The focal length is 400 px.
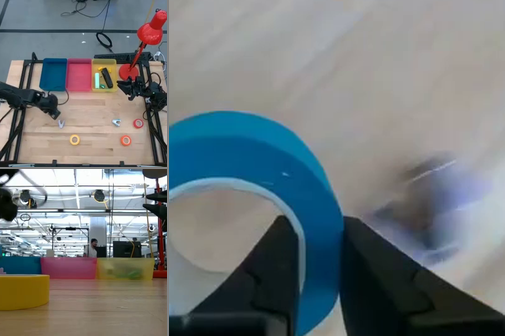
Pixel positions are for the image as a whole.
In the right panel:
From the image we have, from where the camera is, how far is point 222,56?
0.148 metres

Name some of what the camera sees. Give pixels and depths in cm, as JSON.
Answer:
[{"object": "blue tape roll", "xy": [212, 201], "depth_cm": 15.7}]

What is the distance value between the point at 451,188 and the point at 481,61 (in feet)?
0.202

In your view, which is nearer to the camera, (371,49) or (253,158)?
(253,158)

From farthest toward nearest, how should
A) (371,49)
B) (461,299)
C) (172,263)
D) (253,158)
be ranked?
(371,49) > (172,263) > (253,158) > (461,299)

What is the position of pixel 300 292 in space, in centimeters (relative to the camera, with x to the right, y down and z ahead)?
(-0.9, 3.0, 9.7)

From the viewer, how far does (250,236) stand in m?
0.167

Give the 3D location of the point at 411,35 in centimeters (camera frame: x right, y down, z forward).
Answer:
(3.1, -5.8, 18.1)

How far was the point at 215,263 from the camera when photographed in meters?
0.162

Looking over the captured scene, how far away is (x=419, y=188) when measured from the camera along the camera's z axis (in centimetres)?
19.9

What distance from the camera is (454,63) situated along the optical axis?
0.193 m

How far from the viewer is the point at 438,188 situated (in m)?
0.204

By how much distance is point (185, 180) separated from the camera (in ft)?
0.288

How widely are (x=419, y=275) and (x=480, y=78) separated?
0.491 ft

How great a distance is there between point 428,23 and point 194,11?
0.101 meters

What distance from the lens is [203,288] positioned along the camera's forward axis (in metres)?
0.119

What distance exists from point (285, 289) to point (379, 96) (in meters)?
0.127

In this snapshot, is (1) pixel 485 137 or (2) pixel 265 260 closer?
(2) pixel 265 260
